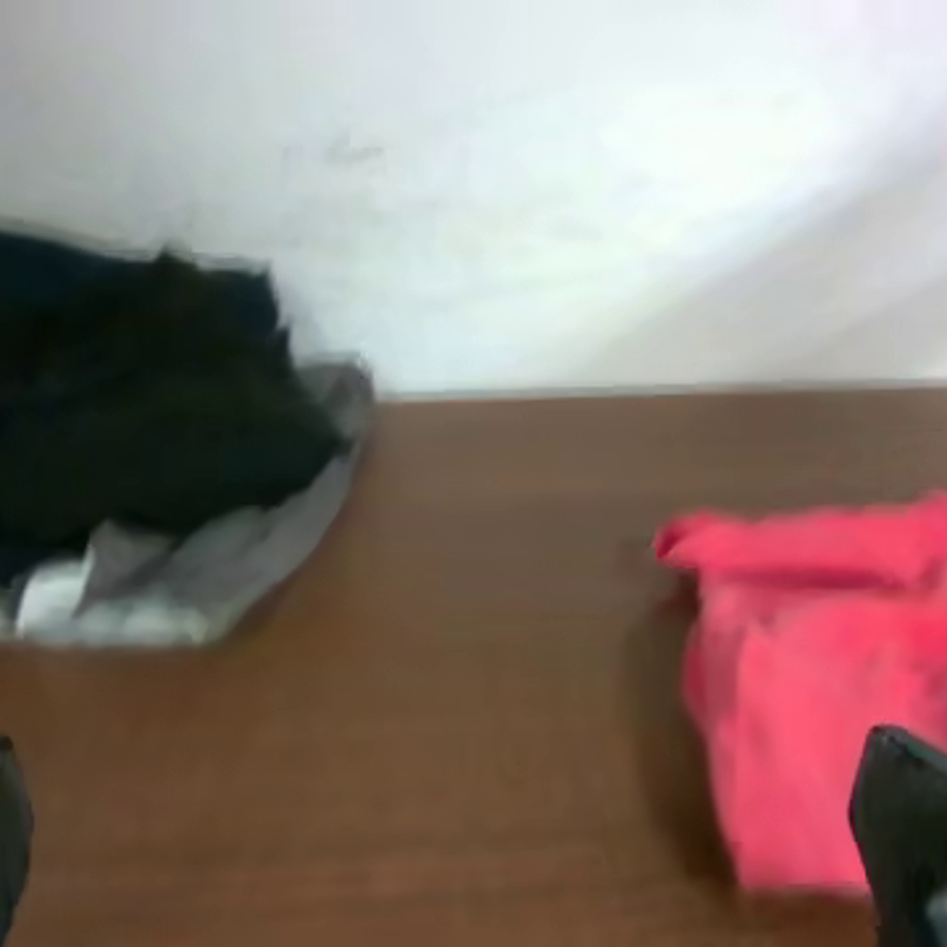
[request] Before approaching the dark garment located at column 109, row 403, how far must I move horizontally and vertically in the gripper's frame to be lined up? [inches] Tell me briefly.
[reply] You'd move 6.7 in to the left and 3.3 in down.
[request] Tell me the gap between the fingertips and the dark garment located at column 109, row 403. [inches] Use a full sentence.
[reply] The fingertips are 14.9 in from the dark garment located at column 109, row 403.
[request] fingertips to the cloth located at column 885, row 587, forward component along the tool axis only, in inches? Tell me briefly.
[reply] Close to 10.3 in.
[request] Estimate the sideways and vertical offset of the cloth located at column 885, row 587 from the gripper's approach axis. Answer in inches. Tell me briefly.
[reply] Shift 8.0 in to the right and 5.8 in down.
